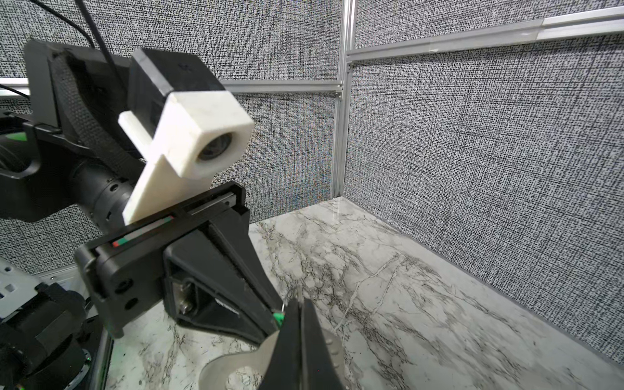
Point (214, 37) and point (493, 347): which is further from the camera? Point (214, 37).
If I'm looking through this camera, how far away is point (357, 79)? About 74.3 centimetres.
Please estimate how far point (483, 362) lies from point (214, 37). About 83.7 centimetres.
